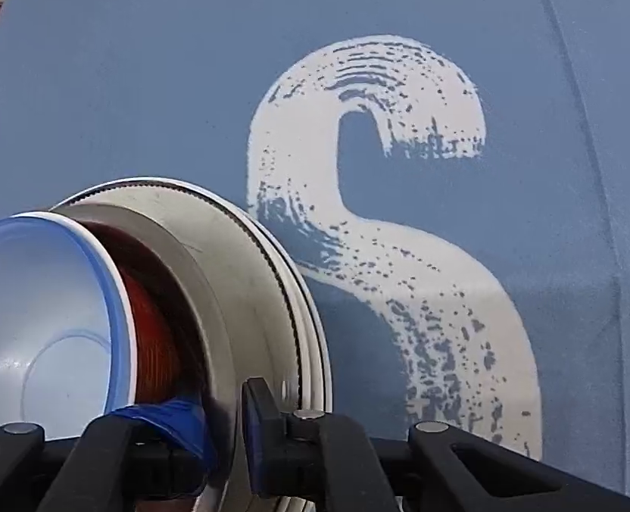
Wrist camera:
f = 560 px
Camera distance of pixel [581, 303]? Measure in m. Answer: 0.174
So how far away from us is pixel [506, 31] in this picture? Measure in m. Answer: 0.219
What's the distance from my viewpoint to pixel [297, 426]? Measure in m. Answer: 0.106
